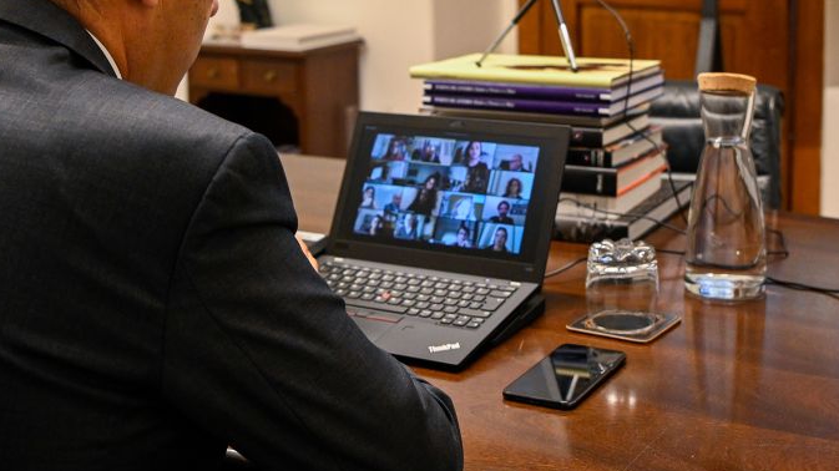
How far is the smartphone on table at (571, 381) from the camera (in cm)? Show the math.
Endpoints: (503, 398), (625, 355)
True span ≈ 13.3 cm
Span in the image = √((625 - 503)² + (398 - 355)²) = 129 px
Focal length ≈ 1230 px
Depth = focal length × true span / span in the image = 1230 × 13.3 / 129 = 126.8 cm
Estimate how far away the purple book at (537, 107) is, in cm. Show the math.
Endpoints: (423, 100), (646, 106)
True span ≈ 33.0 cm
Span in the image = √((646 - 423)² + (106 - 100)²) = 223 px
Depth = focal length × true span / span in the image = 1230 × 33.0 / 223 = 182.0 cm
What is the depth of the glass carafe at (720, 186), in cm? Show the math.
Endpoints: (726, 73), (724, 301)
True span ≈ 28.0 cm
Span in the image = √((726 - 724)² + (301 - 73)²) = 228 px
Depth = focal length × true span / span in the image = 1230 × 28.0 / 228 = 151.1 cm
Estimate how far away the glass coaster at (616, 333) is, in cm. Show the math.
Endpoints: (565, 327), (680, 324)
True span ≈ 13.1 cm
Span in the image = √((680 - 565)² + (327 - 324)²) = 115 px
Depth = focal length × true span / span in the image = 1230 × 13.1 / 115 = 140.1 cm
